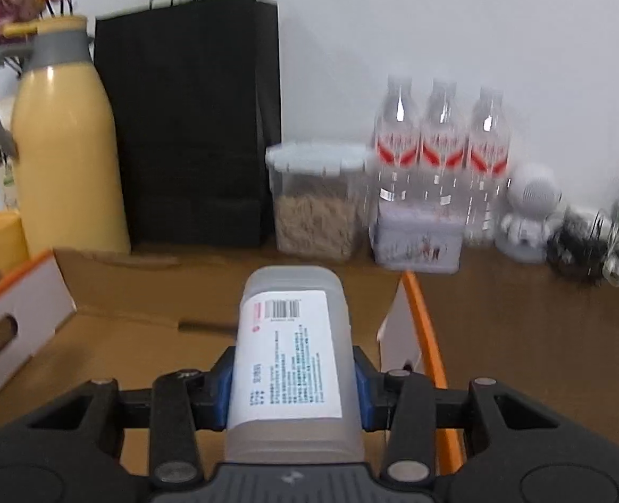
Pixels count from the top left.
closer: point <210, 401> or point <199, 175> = point <210, 401>
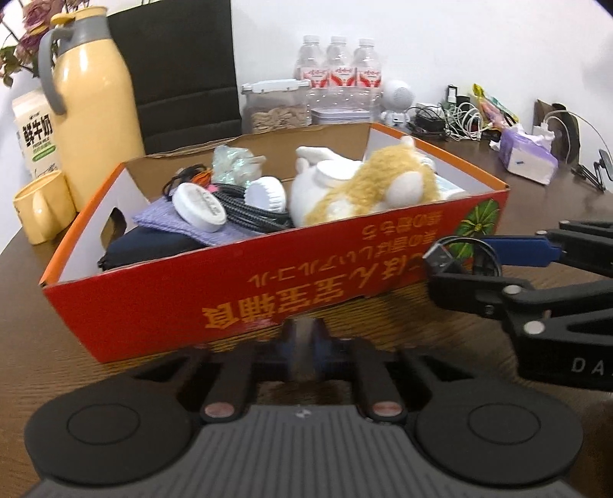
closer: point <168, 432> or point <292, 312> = point <168, 432>
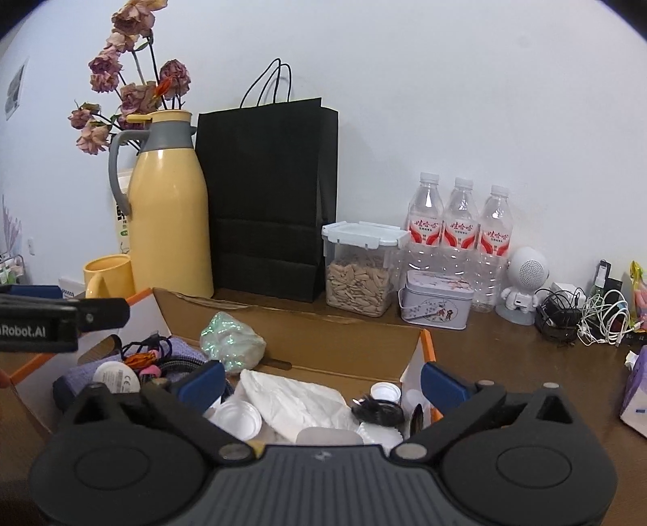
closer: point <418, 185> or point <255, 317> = point <255, 317>
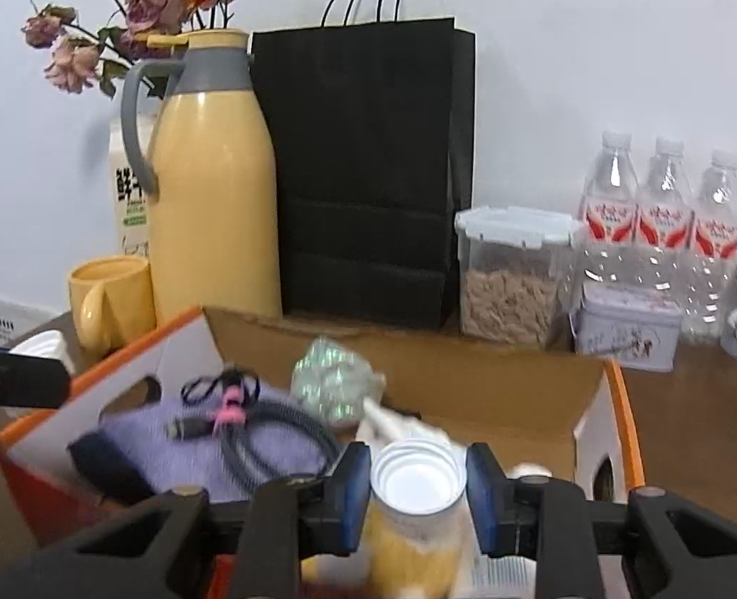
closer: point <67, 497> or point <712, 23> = point <67, 497>
